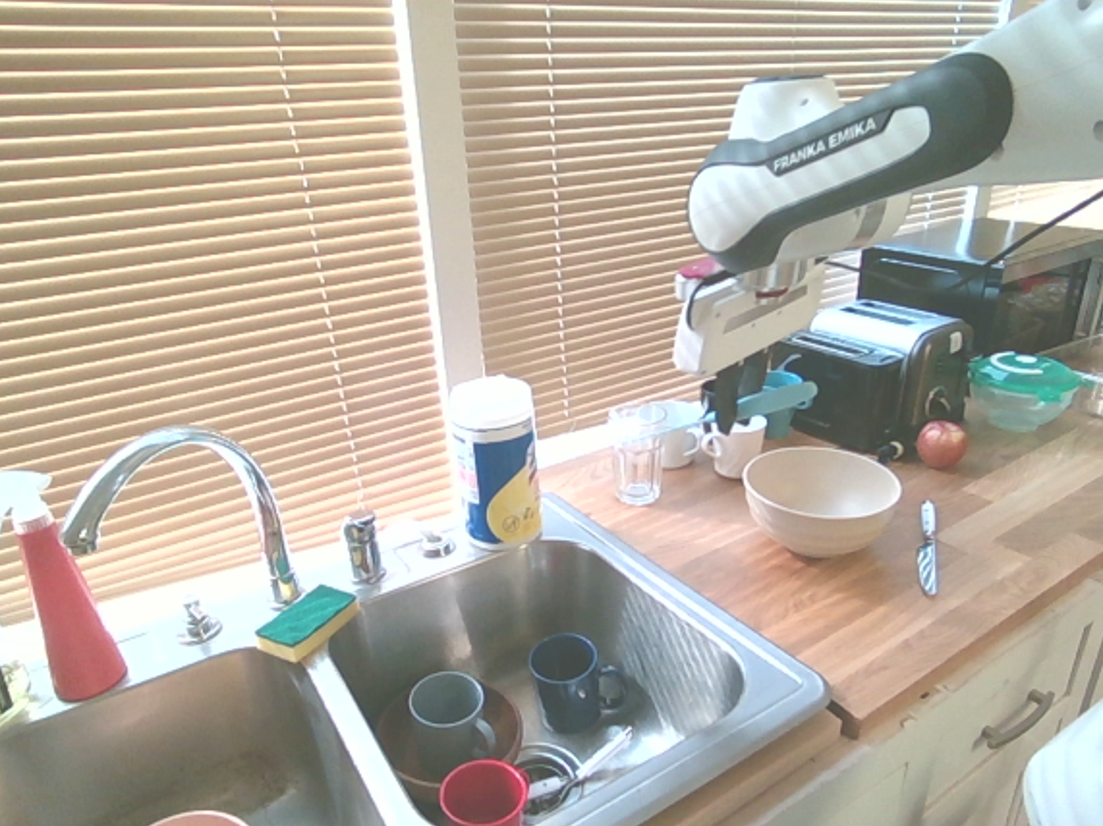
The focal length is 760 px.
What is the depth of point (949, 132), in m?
0.419
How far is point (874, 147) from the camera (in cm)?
45.8
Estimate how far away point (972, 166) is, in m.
0.429
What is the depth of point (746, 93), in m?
0.646
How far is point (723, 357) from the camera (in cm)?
73.2
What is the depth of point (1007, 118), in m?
0.403
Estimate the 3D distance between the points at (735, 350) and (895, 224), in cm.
18.5
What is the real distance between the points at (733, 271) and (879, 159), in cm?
15.4
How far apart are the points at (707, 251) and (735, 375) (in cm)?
20.7
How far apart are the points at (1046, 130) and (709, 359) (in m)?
0.347
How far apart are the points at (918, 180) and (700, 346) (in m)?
0.273
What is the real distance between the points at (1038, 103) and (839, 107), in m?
0.234
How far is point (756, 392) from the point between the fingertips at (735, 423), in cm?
4.2
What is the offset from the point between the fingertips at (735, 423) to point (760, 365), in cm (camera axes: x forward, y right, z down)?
-3.8, 1.6, -6.0
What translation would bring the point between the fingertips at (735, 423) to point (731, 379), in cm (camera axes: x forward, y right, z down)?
-5.6, -1.9, -4.5
